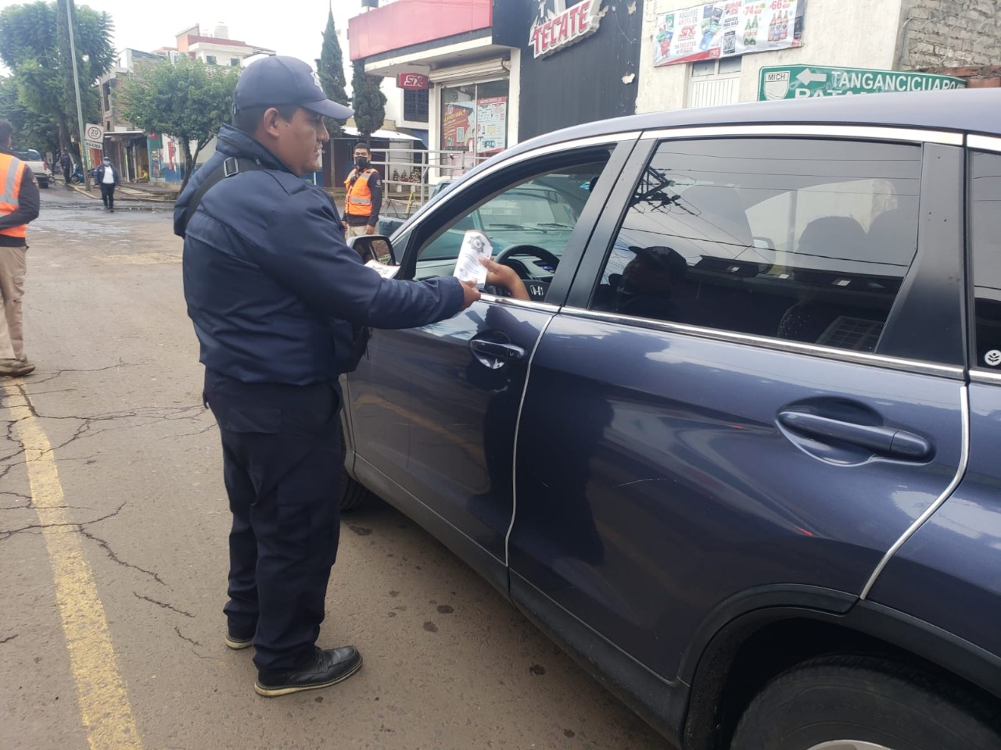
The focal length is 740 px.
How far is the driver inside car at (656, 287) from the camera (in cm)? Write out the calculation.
Edges: (659, 246), (647, 318)
Real size ≈ 19.5 cm
Apparent size = √((659 - 647)² + (318 - 246)²) = 73 px
Depth = focal length · real size / apparent size = 740 · 19.5 / 73 = 197.7 cm
